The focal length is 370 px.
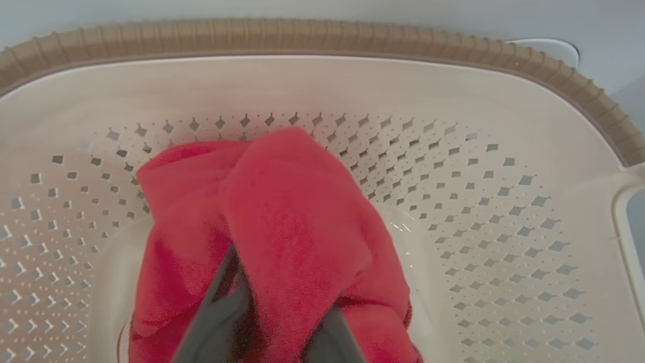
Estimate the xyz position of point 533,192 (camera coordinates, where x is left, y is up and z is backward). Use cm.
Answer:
(-9.7, -0.5, -18.4)

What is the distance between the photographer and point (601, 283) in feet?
0.545

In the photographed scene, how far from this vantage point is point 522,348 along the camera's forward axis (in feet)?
0.642

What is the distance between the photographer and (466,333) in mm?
224

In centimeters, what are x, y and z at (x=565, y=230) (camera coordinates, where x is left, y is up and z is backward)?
(-10.7, -2.2, -17.7)

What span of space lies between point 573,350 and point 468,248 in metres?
0.064

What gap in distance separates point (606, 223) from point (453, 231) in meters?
0.073

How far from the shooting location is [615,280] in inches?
6.37

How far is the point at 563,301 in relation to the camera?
180mm

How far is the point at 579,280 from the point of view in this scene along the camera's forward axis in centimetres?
17.4

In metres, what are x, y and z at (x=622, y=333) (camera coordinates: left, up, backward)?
(-0.119, -0.061, -0.159)

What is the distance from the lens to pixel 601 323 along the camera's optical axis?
166 mm

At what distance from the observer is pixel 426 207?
227 millimetres

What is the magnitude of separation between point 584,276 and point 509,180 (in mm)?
50

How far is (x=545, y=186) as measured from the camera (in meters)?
0.180
